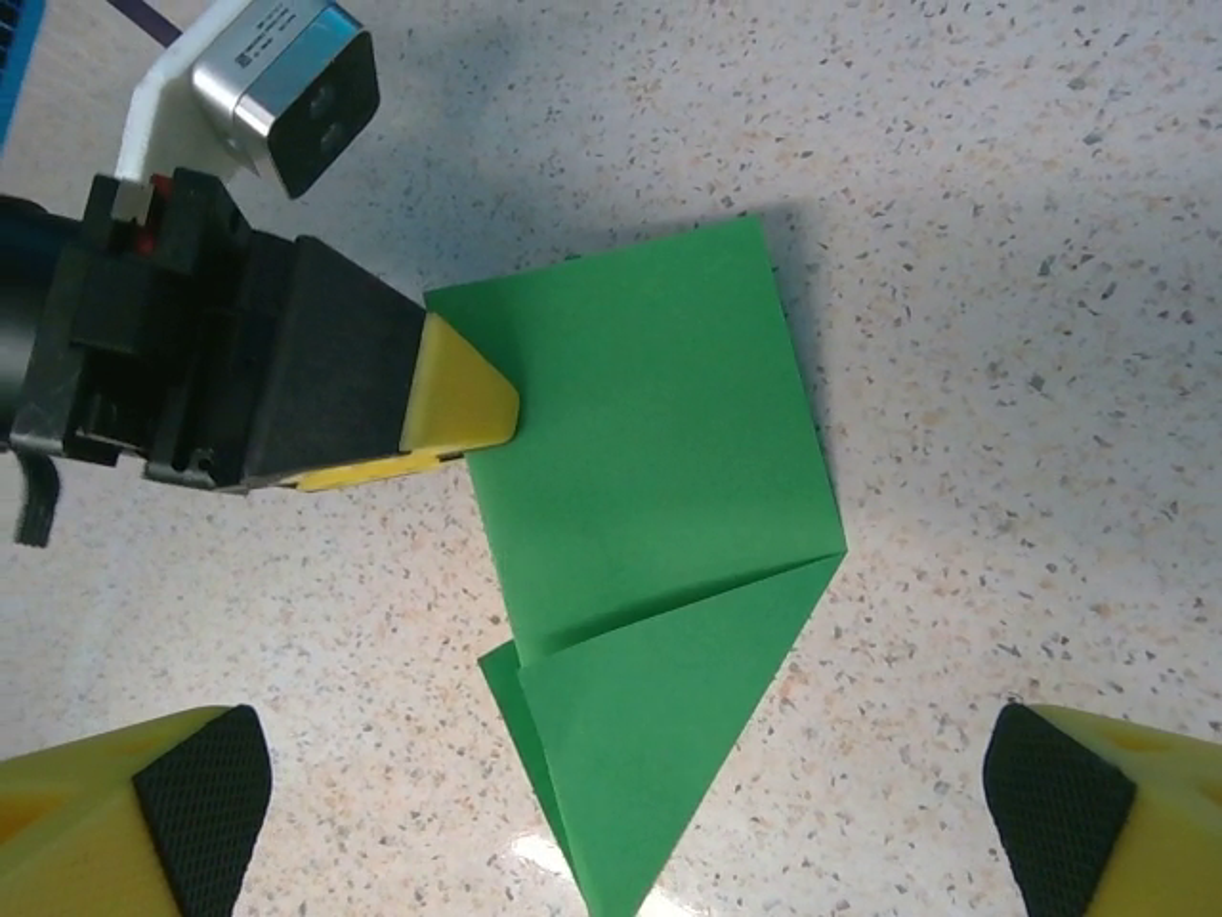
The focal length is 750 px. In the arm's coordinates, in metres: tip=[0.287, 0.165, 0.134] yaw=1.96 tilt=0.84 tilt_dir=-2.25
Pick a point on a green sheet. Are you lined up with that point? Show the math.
Green sheet: at (659, 505)
Going straight down, the gripper lands at: (845, 695)
Error right in the picture ≈ -0.042 m
Error up in the picture ≈ 0.052 m
Picture right, in the arm's axes = (cos(yaw), sin(yaw)) = (cos(1.96), sin(1.96)) = (-0.379, 0.925)
Picture up, in the arm's axes = (-sin(yaw), cos(yaw)) = (-0.925, -0.379)
Move = error right × picture right + error up × picture up = -0.042 × (-0.379, 0.925) + 0.052 × (-0.925, -0.379) = (-0.032, -0.059) m
Goal = tip + move = (0.287, 0.165) + (-0.032, -0.059) = (0.255, 0.106) m
Length of the move = √((-0.032)² + (-0.059)²) = 0.067 m
Lined up (within 0.02 m)? 0.067 ≥ 0.02, so no
